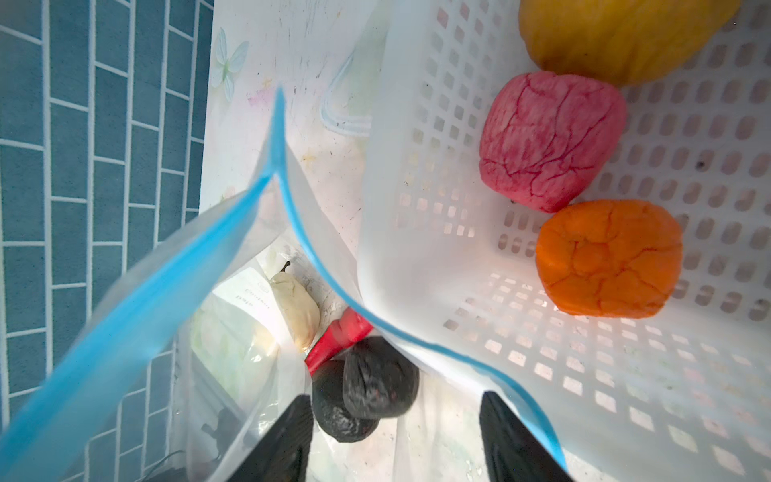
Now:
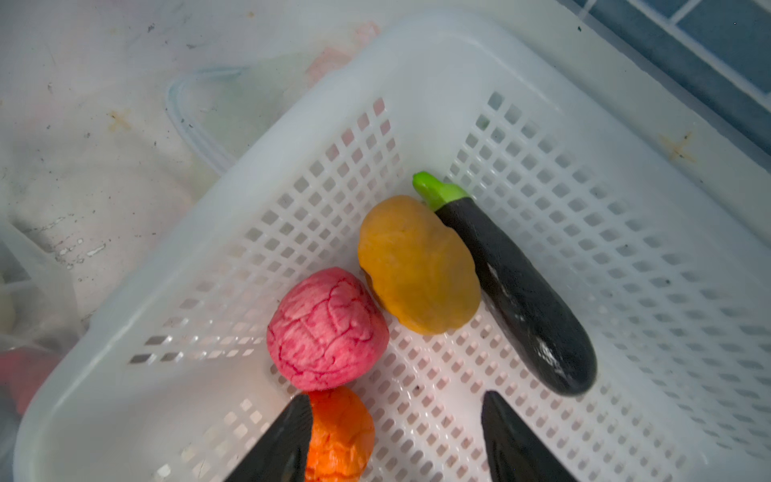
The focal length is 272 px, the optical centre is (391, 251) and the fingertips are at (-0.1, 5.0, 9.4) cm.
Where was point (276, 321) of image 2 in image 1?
[486, 148]
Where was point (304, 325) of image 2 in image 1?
[518, 123]
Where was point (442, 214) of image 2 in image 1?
out of view
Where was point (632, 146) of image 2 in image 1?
out of view
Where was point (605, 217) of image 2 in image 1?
out of view
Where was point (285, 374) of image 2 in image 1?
[522, 194]
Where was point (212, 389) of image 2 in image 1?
[459, 263]
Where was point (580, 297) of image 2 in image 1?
out of view
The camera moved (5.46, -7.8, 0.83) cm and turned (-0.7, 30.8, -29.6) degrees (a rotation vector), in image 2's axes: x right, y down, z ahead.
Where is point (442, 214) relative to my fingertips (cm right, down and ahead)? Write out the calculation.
Match in image 1: out of view, so can't triangulate
Estimated depth ≈ 18.3 cm
Right of the camera = (x - centre x) · depth / focal length = (442 - 391) · 18.3 / 272 = 3.4 cm
Down from the camera = (y - centre y) · depth / focal length = (214 - 251) · 18.3 / 272 = -2.5 cm
Offset = (right, down, depth) - fingertips = (3.4, -2.5, 18.3) - (-0.1, 5.0, 9.4) = (3.5, -7.5, 8.9) cm
Between the fingers? no
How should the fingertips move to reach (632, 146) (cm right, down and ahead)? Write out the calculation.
Match in image 1: out of view, so can't triangulate
Estimated depth ≈ 11.1 cm
Right of the camera ≈ 9.8 cm
Down from the camera ≈ -4.1 cm
Offset = (right, down, depth) - fingertips = (9.8, -4.1, 11.1) - (-0.1, 5.0, 9.4) = (9.9, -9.1, 1.7) cm
Between the fingers? no
